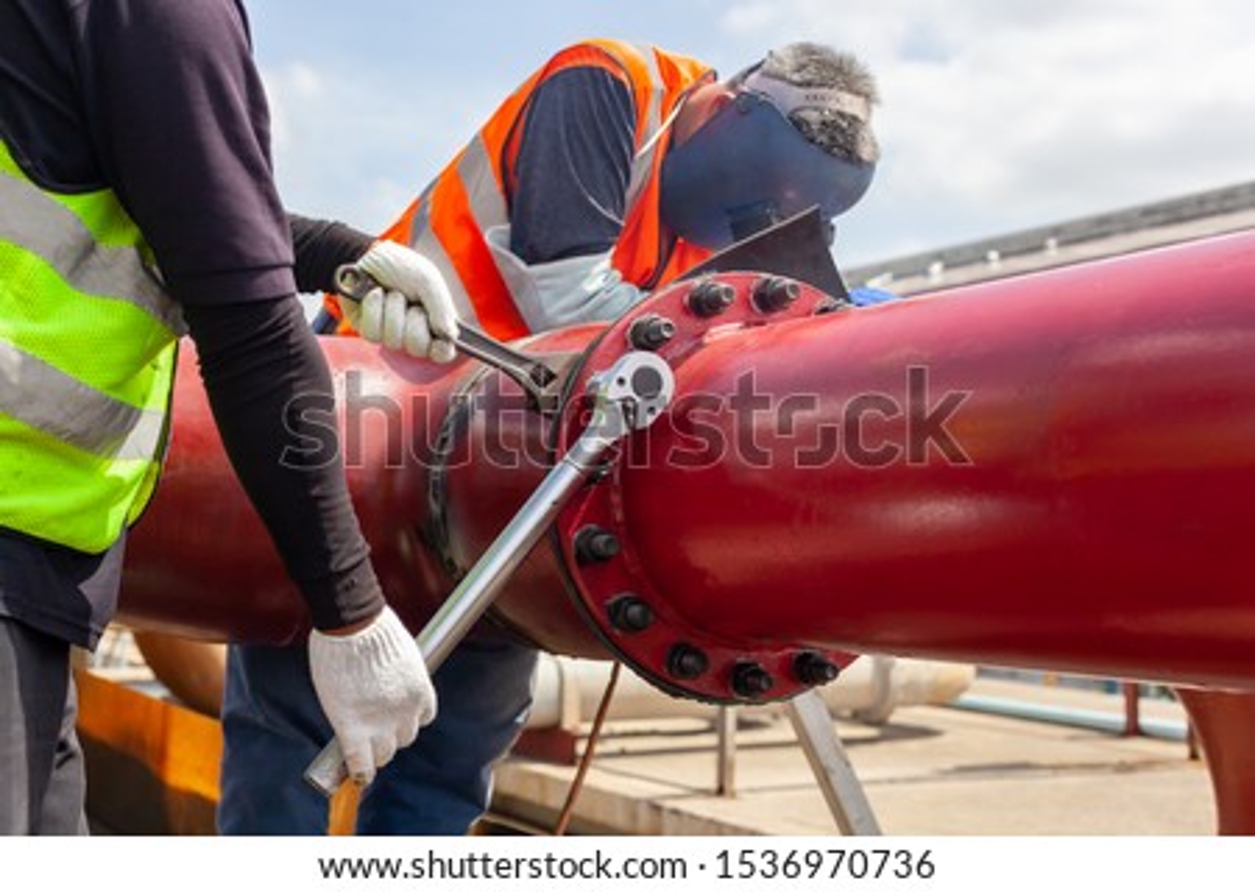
Between the white work glove @ (372,692) and the spot at (723,216), the one closer to the camera is the white work glove @ (372,692).
Between the welding helmet and the spot at (34,338), the nearer to the camera turns out to be the spot at (34,338).
In camera coordinates, the wrench @ (528,525) has a depth of 2.26 metres.
A straight line from the welding helmet @ (751,174) to the wrench @ (528,525) would be 1.05 metres long.
